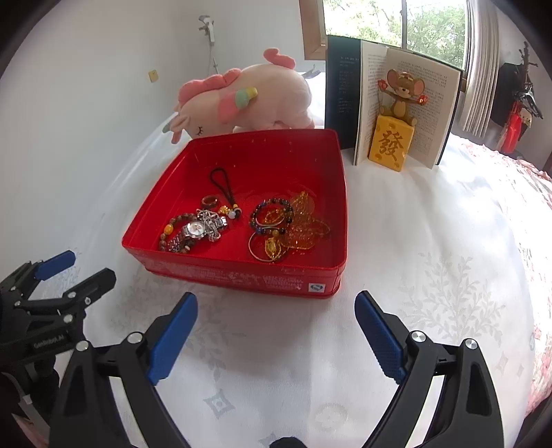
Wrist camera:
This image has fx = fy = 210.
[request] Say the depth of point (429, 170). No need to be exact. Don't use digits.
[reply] Thirty-one centimetres.
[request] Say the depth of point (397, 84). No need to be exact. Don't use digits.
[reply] Twenty-three centimetres.
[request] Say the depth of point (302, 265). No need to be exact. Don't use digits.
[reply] Twenty-four centimetres.
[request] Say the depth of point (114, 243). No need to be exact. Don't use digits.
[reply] Thirty centimetres.
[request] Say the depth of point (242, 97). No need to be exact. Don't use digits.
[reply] Thirty-two centimetres.
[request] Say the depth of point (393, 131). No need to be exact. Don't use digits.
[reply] Twenty-eight centimetres.
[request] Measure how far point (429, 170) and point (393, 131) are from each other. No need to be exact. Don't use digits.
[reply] Twelve centimetres.
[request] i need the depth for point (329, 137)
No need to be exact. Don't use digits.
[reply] Twenty-nine centimetres.
